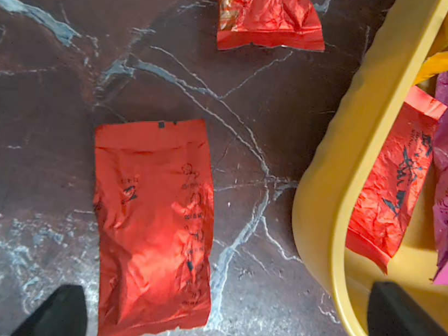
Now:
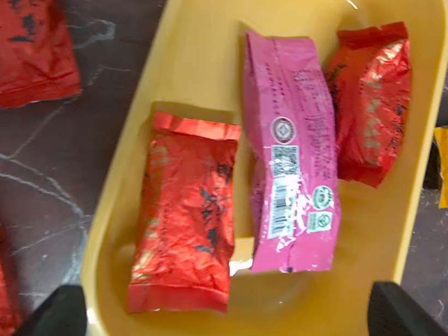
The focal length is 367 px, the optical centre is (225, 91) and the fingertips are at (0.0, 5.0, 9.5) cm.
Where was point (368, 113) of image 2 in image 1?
out of view
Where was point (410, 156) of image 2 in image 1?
out of view
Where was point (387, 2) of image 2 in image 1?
out of view
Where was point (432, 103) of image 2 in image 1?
out of view
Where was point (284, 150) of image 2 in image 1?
out of view
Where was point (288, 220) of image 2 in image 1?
out of view
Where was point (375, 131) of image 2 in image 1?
out of view
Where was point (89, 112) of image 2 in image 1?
[294, 76]
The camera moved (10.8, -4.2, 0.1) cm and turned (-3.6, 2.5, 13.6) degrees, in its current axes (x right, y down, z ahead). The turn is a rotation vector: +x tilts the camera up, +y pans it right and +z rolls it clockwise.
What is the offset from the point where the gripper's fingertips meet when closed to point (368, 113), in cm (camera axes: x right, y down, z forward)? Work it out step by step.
Same point in image 1: out of view, so can't triangulate
Depth ~ 21.7 cm
Right of the camera = (x - centre x) * depth / focal length = (368 - 225) * 21.7 / 367 = 8.5 cm
Down from the camera = (y - centre y) * depth / focal length = (113 - 91) * 21.7 / 367 = 1.3 cm
From the fingertips = (right, down, depth) - fingertips = (8.5, 1.3, 21.7) - (0.0, 5.0, 9.5) = (8.5, -3.7, 12.2) cm
Between the fingers? no
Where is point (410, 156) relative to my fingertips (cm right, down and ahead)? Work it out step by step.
Same point in image 1: out of view, so can't triangulate
Depth ~ 21.4 cm
Right of the camera ~ 10.8 cm
Down from the camera ~ 3.5 cm
From the fingertips = (right, down, depth) - fingertips = (10.8, 3.5, 21.4) - (0.0, 5.0, 9.5) = (10.8, -1.5, 11.9) cm
Between the fingers? no
